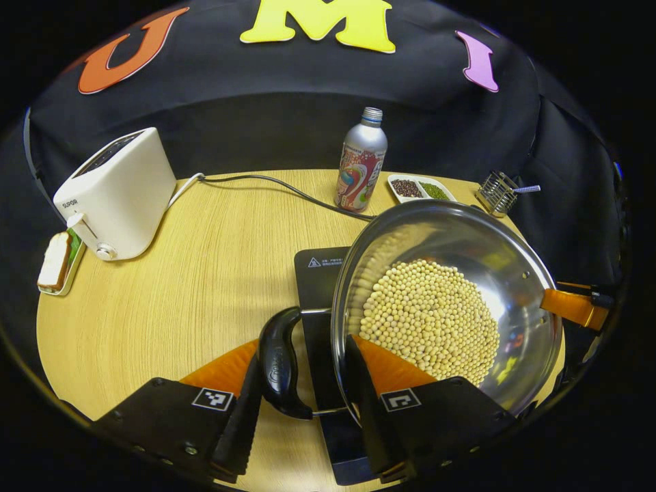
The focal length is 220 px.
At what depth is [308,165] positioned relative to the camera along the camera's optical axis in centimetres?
52.7

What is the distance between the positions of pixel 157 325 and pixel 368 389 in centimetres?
26.0

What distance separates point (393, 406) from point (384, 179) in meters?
0.449

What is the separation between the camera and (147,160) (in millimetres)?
227

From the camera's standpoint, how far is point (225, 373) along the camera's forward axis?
86 mm

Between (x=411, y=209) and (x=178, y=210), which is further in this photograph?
(x=178, y=210)

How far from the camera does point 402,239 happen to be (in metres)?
0.207

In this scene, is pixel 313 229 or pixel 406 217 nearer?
pixel 406 217

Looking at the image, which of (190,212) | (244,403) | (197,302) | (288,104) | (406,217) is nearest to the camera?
(244,403)

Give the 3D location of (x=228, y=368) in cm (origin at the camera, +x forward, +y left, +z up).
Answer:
(9.1, 5.2, -7.5)

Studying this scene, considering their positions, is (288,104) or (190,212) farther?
(288,104)

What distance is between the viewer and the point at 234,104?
1.154 feet

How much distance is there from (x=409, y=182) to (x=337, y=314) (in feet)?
1.283

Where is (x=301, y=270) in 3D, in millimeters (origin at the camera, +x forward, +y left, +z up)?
(212, 26, -28)

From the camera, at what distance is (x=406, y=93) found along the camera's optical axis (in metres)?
0.410

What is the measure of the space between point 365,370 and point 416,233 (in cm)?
16.0

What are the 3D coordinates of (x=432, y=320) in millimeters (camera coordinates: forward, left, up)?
(188, -105, -82)

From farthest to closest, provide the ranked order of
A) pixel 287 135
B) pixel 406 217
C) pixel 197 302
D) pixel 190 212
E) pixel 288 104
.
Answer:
pixel 287 135 > pixel 288 104 > pixel 190 212 > pixel 197 302 > pixel 406 217

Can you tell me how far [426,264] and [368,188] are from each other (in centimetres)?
16.0

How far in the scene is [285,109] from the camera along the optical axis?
1.302ft

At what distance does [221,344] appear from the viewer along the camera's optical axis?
0.200 m

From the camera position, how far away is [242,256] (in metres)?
0.279

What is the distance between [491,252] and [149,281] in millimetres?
450
